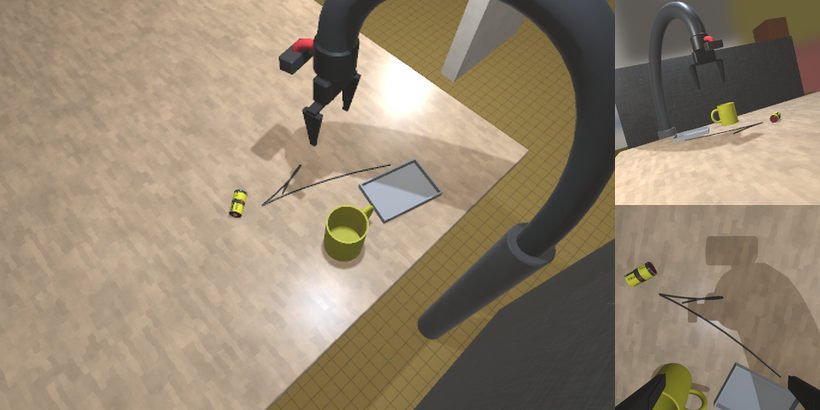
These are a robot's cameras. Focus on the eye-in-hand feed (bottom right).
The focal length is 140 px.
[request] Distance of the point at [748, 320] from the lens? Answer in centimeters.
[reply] About 27.8 cm from the camera.
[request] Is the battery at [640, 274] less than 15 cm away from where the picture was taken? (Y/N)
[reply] N
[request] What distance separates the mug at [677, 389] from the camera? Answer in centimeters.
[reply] 22.5 cm, roughly.
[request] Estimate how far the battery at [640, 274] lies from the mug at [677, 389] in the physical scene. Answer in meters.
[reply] It's about 0.204 m.
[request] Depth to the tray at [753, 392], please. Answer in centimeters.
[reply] Somewhere near 28.7 cm.
